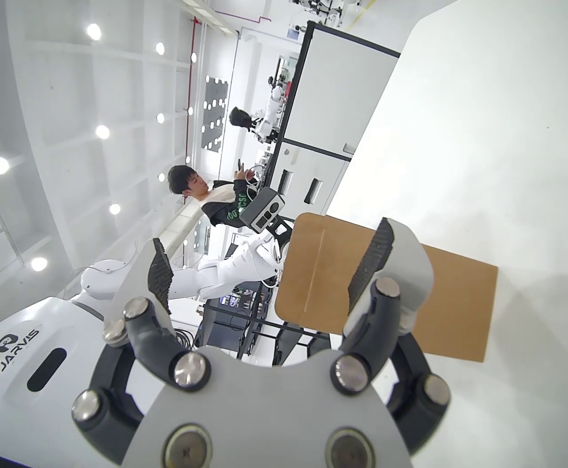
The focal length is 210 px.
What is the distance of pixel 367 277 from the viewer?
0.087 meters

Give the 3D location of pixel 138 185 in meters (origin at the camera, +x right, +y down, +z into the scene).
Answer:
(-3.411, -0.948, 5.317)

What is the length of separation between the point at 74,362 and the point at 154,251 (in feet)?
1.356

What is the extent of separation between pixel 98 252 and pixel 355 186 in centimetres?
592.7

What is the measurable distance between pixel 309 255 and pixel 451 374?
18.5 cm

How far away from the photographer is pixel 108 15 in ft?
11.160

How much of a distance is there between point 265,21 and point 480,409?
736.9cm

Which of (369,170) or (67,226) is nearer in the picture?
(369,170)

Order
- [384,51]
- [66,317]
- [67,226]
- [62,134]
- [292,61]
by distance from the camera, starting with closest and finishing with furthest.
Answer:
[66,317], [384,51], [62,134], [67,226], [292,61]

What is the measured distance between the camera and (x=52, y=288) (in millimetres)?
3801

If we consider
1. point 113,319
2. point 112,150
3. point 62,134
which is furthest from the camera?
point 112,150

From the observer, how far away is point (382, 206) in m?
0.367

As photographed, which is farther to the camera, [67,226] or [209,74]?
[209,74]

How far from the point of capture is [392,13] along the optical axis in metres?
1.969

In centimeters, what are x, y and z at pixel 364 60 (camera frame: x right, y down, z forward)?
(27.8, -49.9, 61.9)

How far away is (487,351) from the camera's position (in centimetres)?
15.2

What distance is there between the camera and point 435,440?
0.542ft

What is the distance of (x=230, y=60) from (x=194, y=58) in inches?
40.09

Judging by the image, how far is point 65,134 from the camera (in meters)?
3.461

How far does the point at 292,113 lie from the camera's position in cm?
75.2

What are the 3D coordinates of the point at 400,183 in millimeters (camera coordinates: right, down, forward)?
(205, -64, 334)

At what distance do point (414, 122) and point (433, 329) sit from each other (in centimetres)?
32.8

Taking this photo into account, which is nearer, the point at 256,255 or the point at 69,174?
the point at 256,255
